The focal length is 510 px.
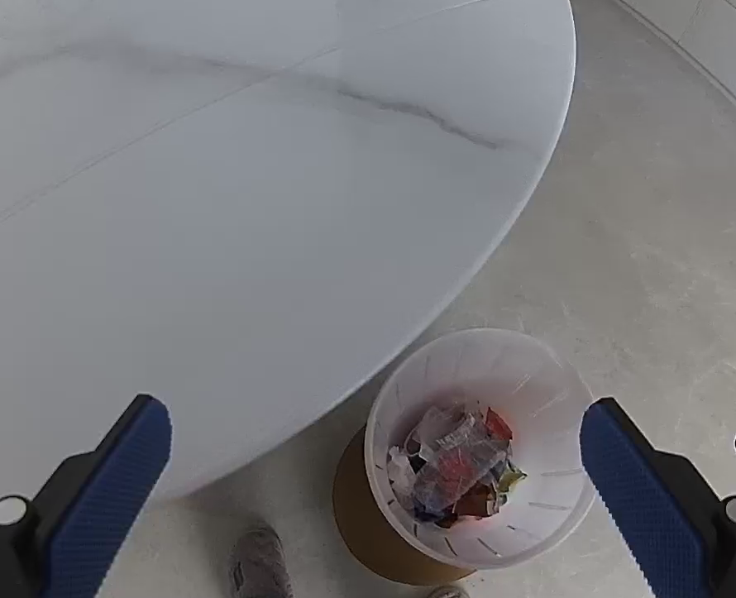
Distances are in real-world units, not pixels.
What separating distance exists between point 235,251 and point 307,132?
0.103 meters

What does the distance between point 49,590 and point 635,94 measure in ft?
5.908

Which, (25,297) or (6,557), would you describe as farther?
(25,297)

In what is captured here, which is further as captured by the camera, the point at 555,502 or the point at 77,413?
the point at 555,502

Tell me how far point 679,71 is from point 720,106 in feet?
0.673

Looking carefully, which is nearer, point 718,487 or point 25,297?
point 25,297

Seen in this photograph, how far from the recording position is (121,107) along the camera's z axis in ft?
1.148

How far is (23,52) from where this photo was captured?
388 millimetres

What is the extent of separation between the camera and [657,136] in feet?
4.421

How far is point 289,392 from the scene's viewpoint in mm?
269

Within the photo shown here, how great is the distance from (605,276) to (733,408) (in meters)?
0.492

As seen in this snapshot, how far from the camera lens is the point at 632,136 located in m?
1.338

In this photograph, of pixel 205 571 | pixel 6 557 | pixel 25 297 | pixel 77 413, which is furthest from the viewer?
pixel 205 571

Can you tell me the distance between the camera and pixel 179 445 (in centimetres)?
25.4

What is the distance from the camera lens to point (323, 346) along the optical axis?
281 millimetres

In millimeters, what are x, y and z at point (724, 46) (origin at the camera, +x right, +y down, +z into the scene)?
(1293, -894, 1329)

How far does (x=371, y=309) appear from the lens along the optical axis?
0.290m

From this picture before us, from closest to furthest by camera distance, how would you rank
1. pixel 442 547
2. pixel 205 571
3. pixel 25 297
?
pixel 25 297, pixel 442 547, pixel 205 571

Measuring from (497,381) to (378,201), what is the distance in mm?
330

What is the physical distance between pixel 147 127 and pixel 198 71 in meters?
0.067

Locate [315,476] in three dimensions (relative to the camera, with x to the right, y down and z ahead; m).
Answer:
(-0.103, 0.348, 0.944)

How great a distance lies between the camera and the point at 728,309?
1119 millimetres

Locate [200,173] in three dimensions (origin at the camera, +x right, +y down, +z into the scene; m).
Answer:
(-0.115, -0.085, 0.324)
